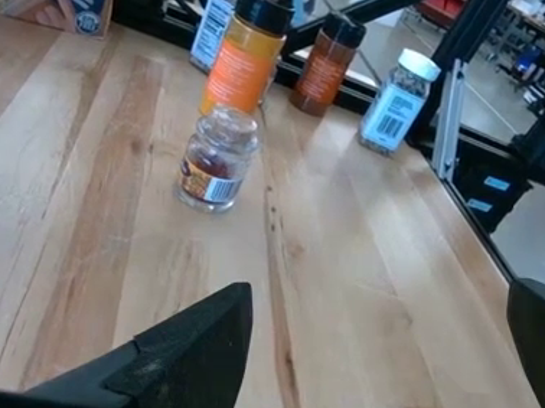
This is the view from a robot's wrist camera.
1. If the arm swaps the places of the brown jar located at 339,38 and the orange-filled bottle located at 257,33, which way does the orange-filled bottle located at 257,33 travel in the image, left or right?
Right
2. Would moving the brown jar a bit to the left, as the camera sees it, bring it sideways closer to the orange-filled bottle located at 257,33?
Yes
